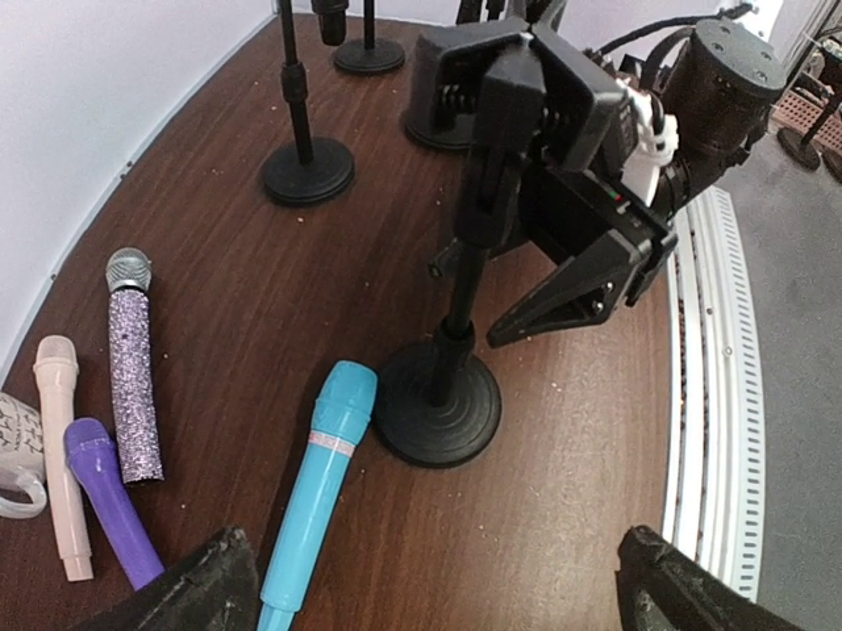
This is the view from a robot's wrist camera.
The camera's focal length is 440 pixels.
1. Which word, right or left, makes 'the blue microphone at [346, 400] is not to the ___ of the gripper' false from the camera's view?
left
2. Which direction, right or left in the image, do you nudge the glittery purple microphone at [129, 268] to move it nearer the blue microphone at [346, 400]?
right
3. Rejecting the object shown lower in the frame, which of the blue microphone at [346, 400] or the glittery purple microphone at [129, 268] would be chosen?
the glittery purple microphone
